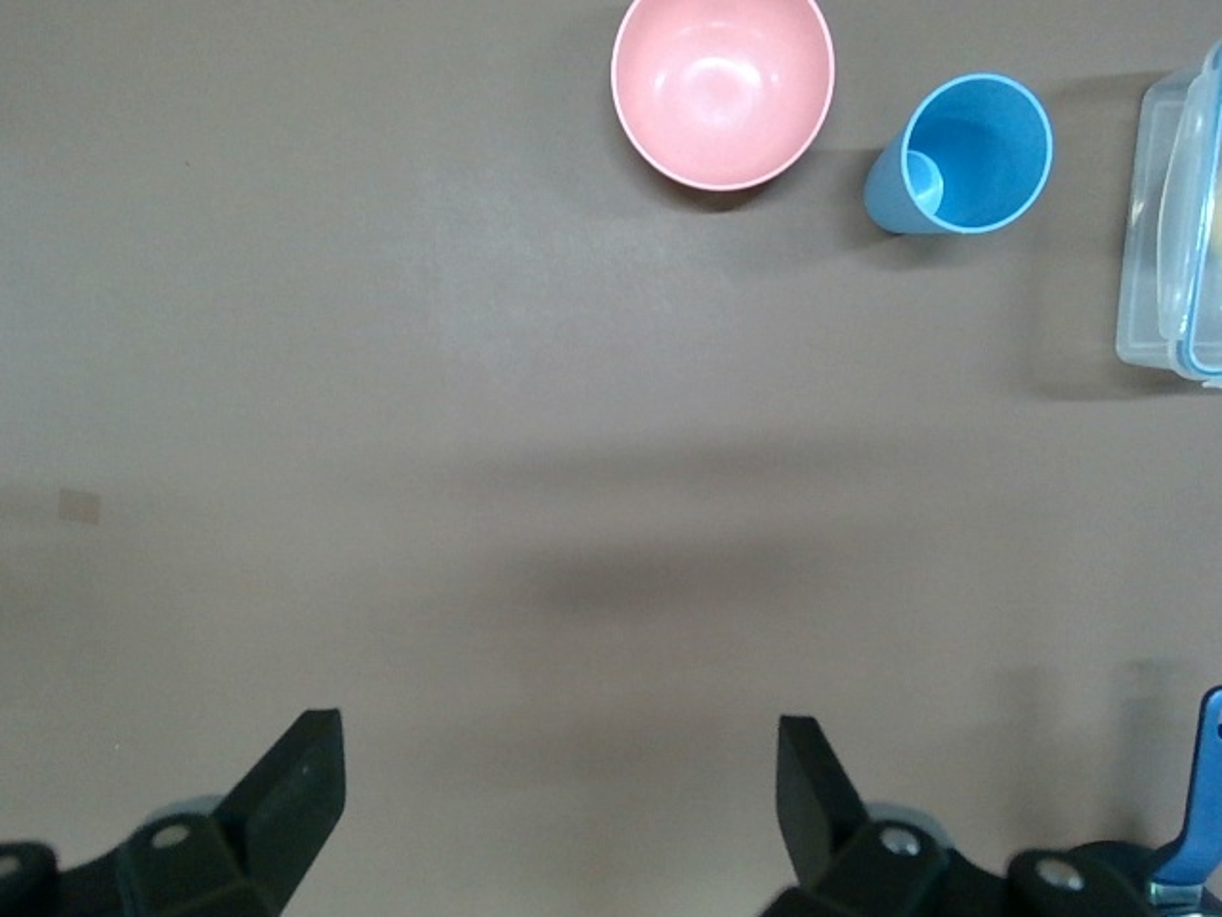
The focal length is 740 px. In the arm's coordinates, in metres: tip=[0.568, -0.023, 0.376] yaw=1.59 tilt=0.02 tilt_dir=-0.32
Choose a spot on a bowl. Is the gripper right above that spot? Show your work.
Bowl: at (722, 85)
Going straight down, the gripper lands at: (599, 472)
Gap right in the image ≈ 0.085 m
Gap up in the image ≈ 0.257 m
Image right, in the arm's axes = (cos(yaw), sin(yaw)) = (cos(1.59), sin(1.59)) = (-0.019, 1.000)
Image up, in the arm's axes = (-sin(yaw), cos(yaw)) = (-1.000, -0.019)
Move = gap right × image right + gap up × image up = 0.085 × (-0.019, 1.000) + 0.257 × (-1.000, -0.019) = (-0.259, 0.080) m
Goal = tip + move = (0.568, -0.023) + (-0.259, 0.080) = (0.309, 0.057) m
Distance to move = √((-0.259)² + 0.080²) = 0.271 m
Lined up (within 0.02 m)? 0.271 ≥ 0.02, so no
